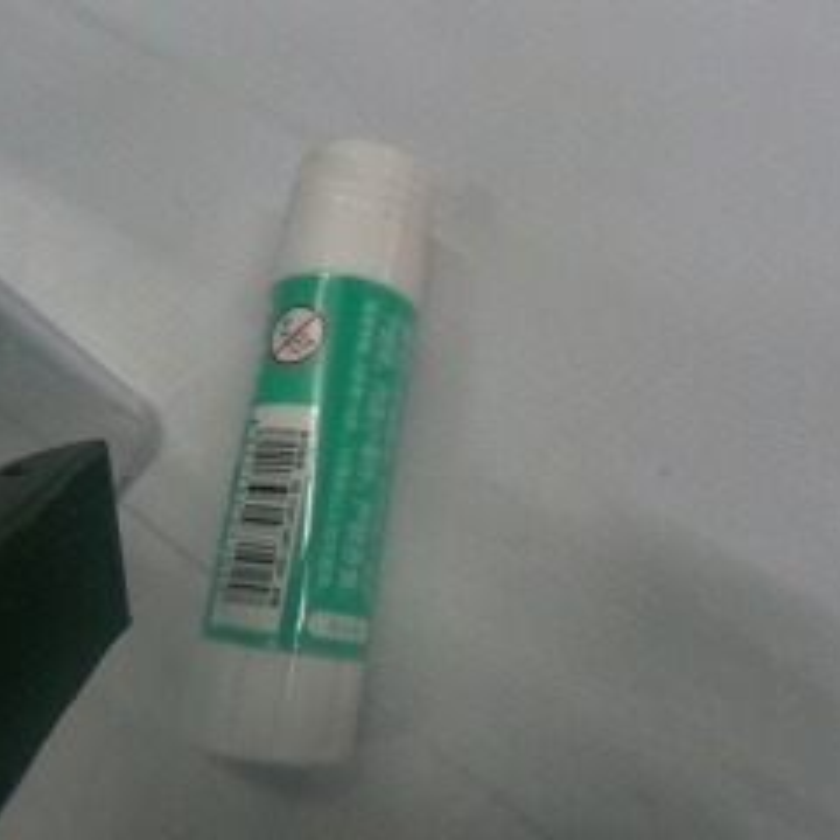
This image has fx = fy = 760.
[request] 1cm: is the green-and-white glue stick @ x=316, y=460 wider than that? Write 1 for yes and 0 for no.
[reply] 1
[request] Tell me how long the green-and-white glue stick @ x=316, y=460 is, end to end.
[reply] 9.7cm
